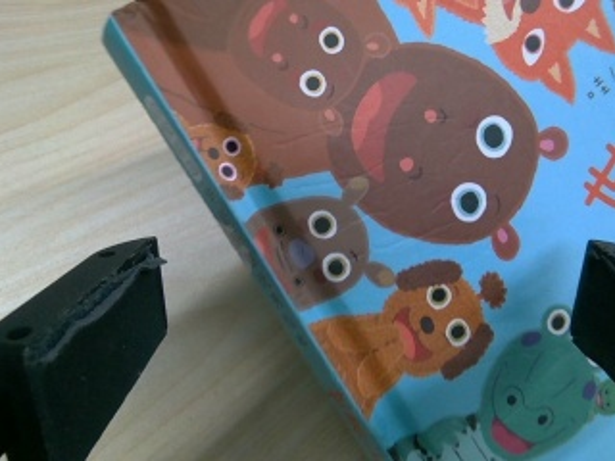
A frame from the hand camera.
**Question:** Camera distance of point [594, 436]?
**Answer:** 10.3 cm

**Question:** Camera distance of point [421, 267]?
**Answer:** 9.6 cm

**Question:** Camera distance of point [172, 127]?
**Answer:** 8.6 cm

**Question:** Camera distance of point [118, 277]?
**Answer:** 7.1 cm

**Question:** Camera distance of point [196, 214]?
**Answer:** 17.2 cm

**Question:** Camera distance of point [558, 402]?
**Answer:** 10.2 cm

